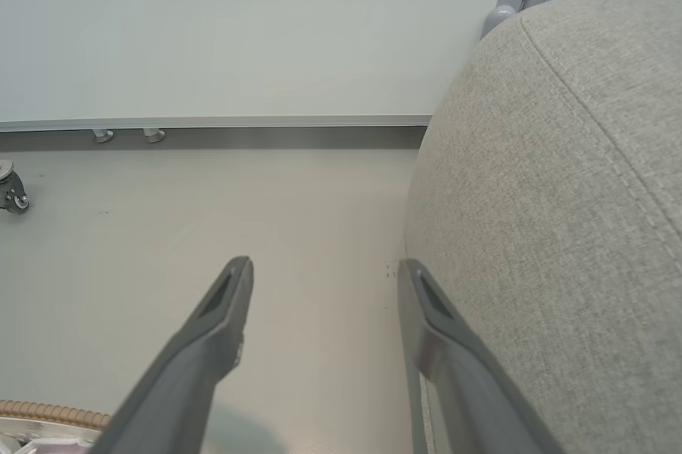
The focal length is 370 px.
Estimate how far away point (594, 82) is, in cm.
17.0
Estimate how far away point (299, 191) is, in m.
0.647
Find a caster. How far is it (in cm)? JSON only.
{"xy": [7, 197], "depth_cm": 60.5}
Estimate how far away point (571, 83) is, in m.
0.178
